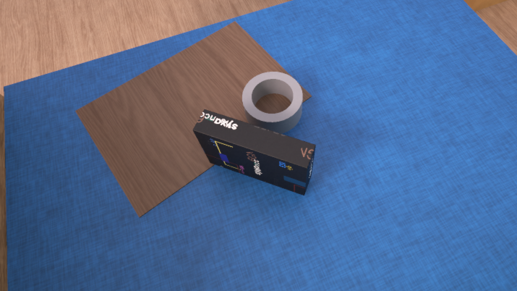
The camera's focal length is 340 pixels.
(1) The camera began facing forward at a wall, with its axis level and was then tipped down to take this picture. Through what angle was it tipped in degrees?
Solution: 64
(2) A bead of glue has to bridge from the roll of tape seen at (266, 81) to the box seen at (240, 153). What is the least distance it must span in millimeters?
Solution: 49
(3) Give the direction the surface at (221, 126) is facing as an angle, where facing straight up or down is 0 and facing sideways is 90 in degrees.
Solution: 0
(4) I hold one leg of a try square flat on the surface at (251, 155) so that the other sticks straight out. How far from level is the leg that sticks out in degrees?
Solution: 0
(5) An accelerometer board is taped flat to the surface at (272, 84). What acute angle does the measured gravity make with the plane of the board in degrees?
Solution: 0
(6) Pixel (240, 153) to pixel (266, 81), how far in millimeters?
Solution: 182
